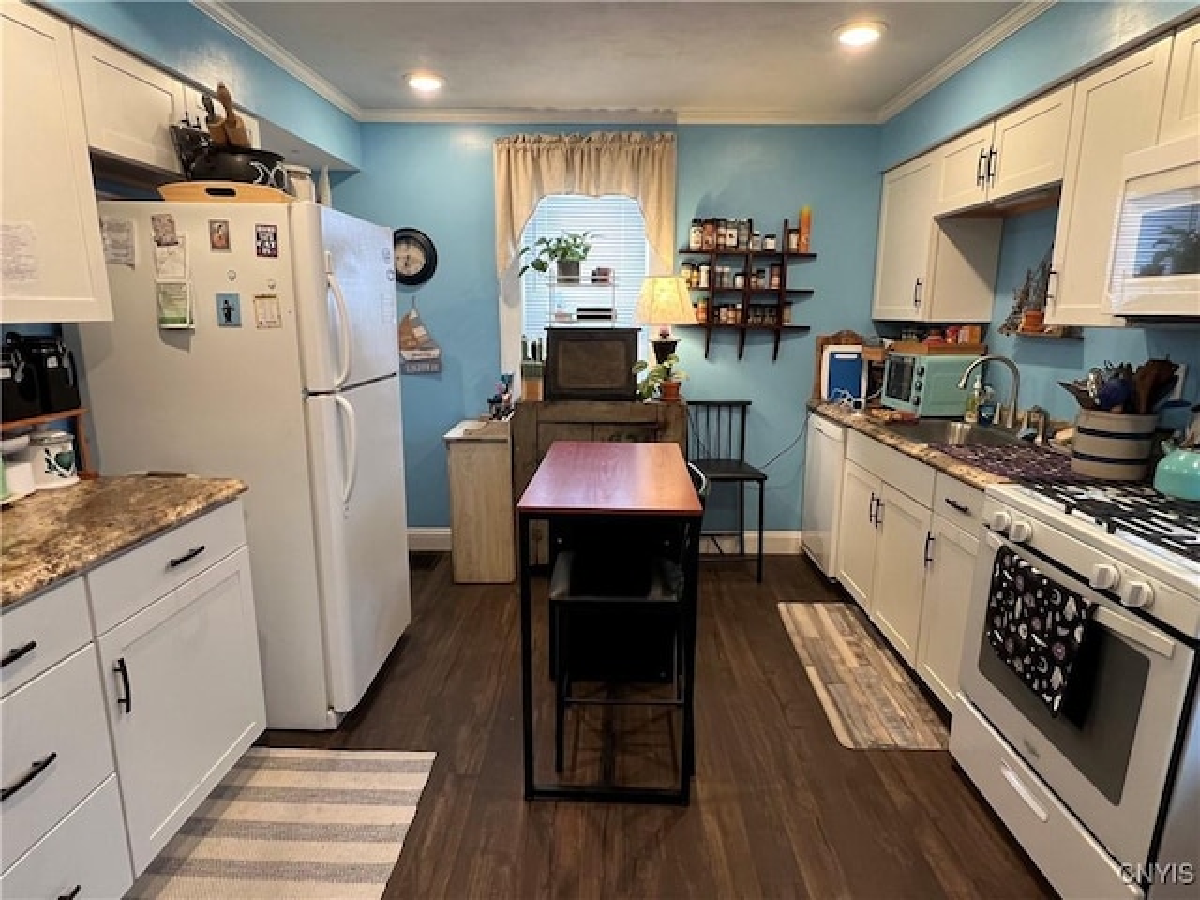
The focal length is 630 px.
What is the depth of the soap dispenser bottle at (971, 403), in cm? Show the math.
Endpoints: (977, 378), (972, 423)
True span ~ 21.0 cm
Span in pixels = sqrt((977 - 972)**2 + (423 - 378)**2) = 45 px
Depth = focal length * true span / span in pixels = 630 * 21.0 / 45 = 294.0 cm
